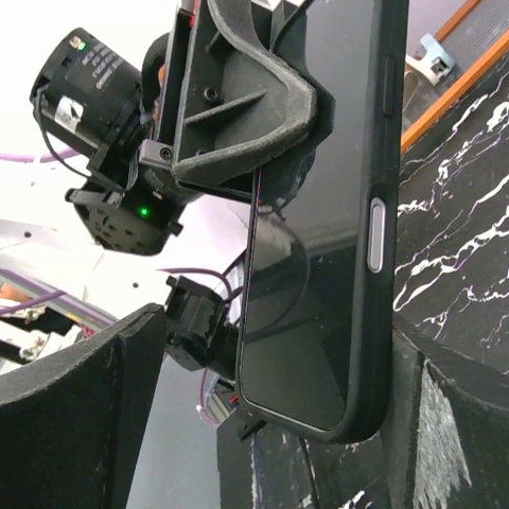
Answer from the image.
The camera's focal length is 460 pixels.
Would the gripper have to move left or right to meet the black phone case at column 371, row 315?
right
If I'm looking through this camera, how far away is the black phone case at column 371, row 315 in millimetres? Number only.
112
